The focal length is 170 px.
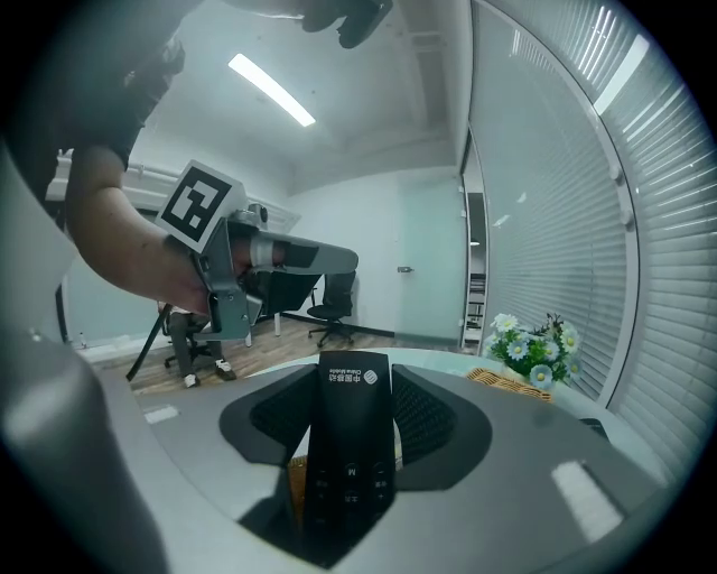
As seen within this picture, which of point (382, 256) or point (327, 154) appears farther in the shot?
point (327, 154)

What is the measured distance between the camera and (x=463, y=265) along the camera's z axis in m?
1.945

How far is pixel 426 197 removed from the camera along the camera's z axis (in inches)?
82.33

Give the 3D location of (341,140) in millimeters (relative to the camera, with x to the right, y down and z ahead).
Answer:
(-308, -2716, 2627)

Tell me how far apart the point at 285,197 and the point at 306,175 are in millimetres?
758

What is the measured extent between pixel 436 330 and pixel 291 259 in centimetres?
238.7

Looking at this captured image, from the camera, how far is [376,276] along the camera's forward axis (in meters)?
2.497

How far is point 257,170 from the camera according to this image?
233.3 cm

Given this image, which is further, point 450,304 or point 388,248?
point 388,248

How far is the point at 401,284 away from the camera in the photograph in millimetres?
2332

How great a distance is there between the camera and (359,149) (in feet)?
8.250

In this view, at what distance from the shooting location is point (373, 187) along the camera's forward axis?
2.434 metres

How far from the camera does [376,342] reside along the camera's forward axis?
86.92 inches

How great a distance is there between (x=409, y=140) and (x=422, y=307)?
258.1 cm

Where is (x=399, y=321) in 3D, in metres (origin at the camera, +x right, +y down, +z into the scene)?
(0.605, 0.529, 2.379)

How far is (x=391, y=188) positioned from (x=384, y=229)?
0.634 metres

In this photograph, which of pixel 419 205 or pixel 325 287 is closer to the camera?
pixel 419 205

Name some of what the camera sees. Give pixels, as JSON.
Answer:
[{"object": "remote", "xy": [350, 448]}]
